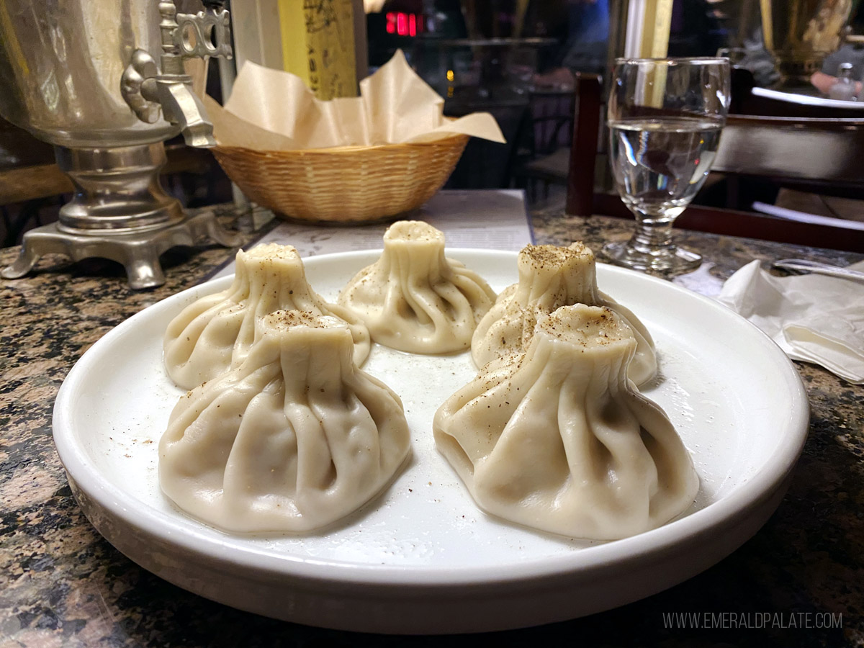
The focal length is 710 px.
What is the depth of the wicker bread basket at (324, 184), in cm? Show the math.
Edge pixels: (211, 152), (467, 142)
Real span ~ 21.4 cm
Span in pixels = sqrt((467 - 211)**2 + (152 - 142)**2) = 256 px
Distance = focal length * real span / span in pixels = 710 * 21.4 / 256 = 59.4 cm
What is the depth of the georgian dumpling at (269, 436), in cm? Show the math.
Edge pixels: (158, 444), (410, 444)
Real span ~ 9.4 cm
Span in pixels = 410 - 158 = 252 px
Distance = focal length * real span / span in pixels = 710 * 9.4 / 252 = 26.5 cm
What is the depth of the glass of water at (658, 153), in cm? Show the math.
Edge pixels: (670, 58), (662, 275)
Real span ~ 15.2 cm
Span in pixels = sqrt((670 - 662)**2 + (275 - 58)**2) = 217 px
Distance = focal length * real span / span in pixels = 710 * 15.2 / 217 = 49.7 cm
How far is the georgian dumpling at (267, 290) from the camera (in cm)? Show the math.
Edge pixels: (163, 355), (366, 329)
Real span ~ 10.1 cm
Span in pixels = sqrt((366 - 163)**2 + (355 - 329)**2) = 205 px
Distance = focal length * real span / span in pixels = 710 * 10.1 / 205 = 35.0 cm
